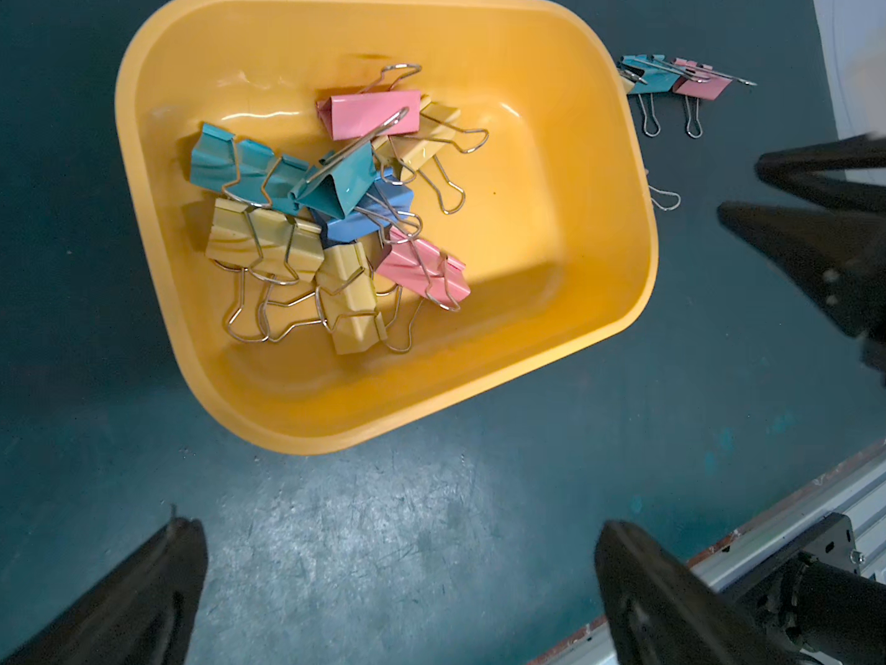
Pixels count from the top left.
In the approach direction, what's the distance between the fingertips and the yellow clip seen at (356,327)? Answer in a sentence.
In the gripper's forward direction, the gap from the tips to the yellow clip seen at (356,327) measures 0.119 m.
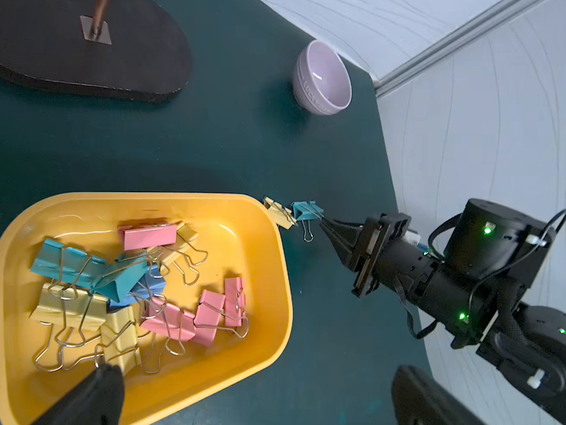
In the approach direction, what's the distance between the fingertips and the yellow clip seen at (47,314)? Answer in a sentence.
In the gripper's forward direction, the gap from the tips to the yellow clip seen at (47,314) measures 0.103 m.
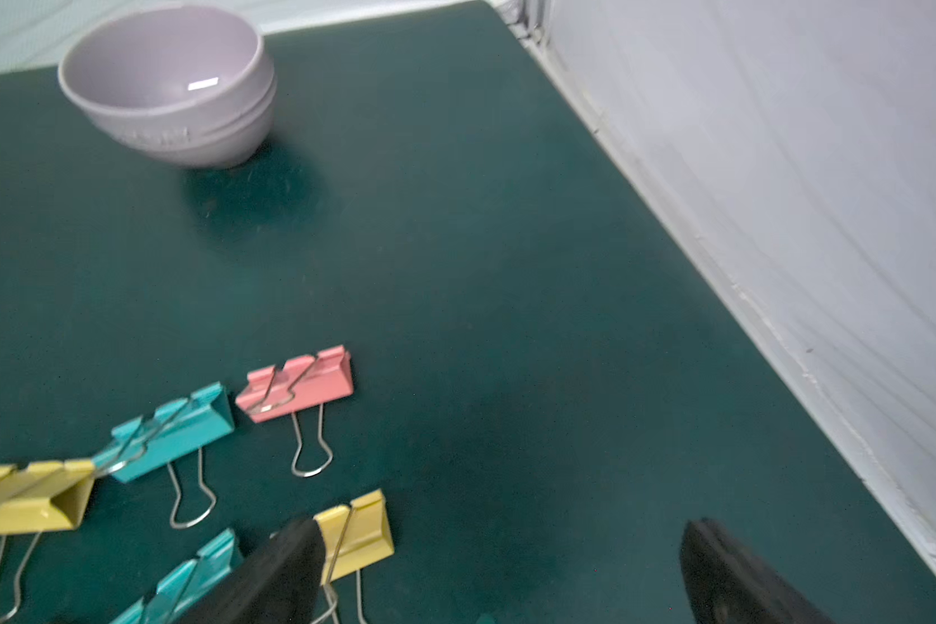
In the approach direction, what's the distance between the fingertips and the pink clip seen at (314,381)? Answer in a sentence.
In the gripper's forward direction, the gap from the tips to the pink clip seen at (314,381) measures 0.114 m.
